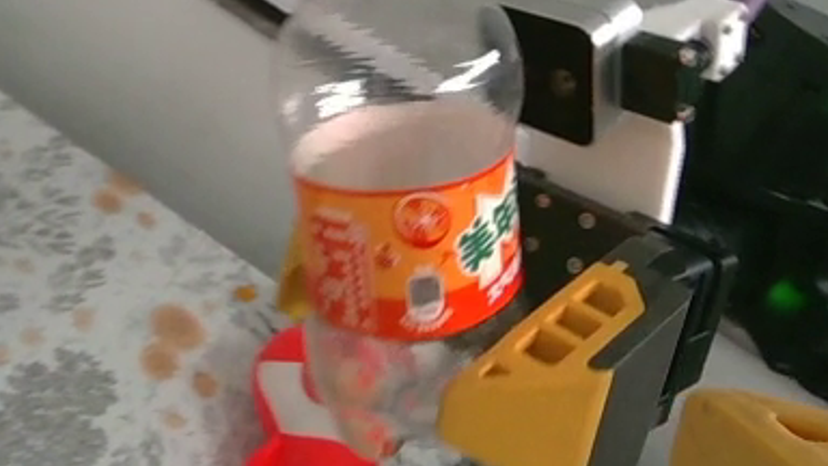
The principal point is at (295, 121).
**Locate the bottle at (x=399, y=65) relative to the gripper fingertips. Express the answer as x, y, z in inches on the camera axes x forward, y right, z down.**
(3.9, 0.8, -1.9)

